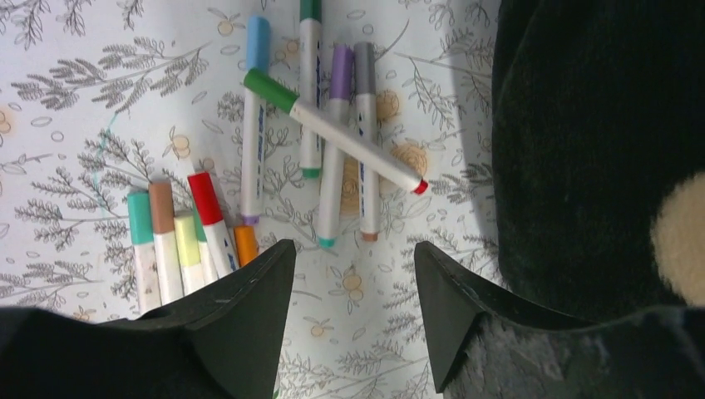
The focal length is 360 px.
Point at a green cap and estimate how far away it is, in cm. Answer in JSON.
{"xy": [138, 199], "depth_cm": 21.2}
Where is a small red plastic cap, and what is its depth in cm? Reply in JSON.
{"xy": [421, 187], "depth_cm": 21.7}
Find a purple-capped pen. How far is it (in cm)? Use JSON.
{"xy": [341, 74], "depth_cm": 21.5}
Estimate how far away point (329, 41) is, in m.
0.219
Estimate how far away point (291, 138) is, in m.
0.226
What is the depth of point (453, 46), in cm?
22.8
